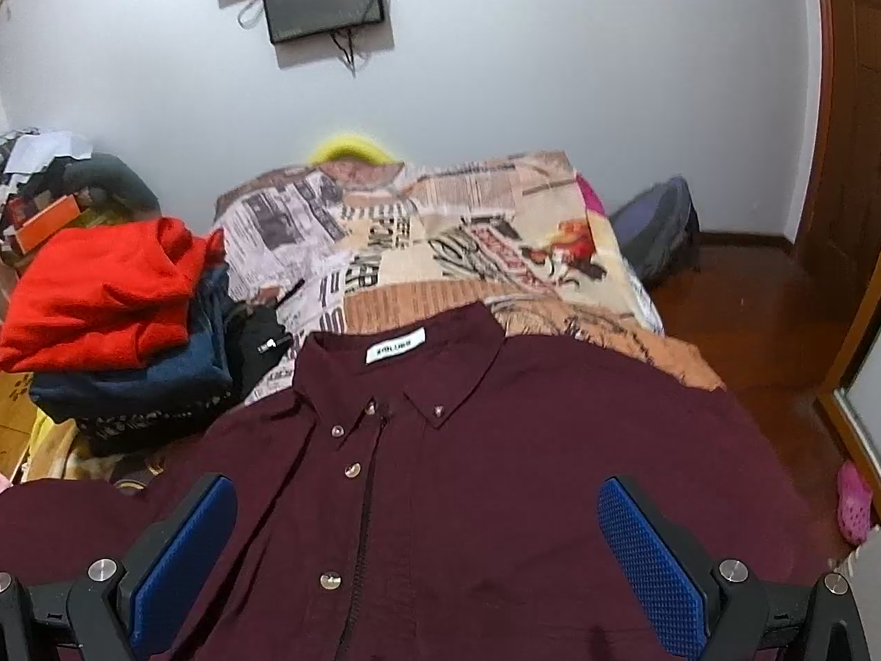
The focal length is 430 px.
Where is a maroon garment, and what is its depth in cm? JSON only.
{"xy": [482, 653], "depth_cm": 16.7}
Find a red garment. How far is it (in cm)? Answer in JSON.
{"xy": [101, 298], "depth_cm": 33.5}
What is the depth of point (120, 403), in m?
0.371
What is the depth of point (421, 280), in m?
0.509
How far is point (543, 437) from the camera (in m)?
0.290
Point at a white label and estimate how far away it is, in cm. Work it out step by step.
Pixel: (398, 346)
Endpoints: (366, 357), (425, 335)
Size in pixels = √((425 - 366)² + (357 - 335)²) = 63 px
Real size ≈ 6.0 cm
Distance = focal length × real size / size in pixels = 430 × 6.0 / 63 = 41.0 cm
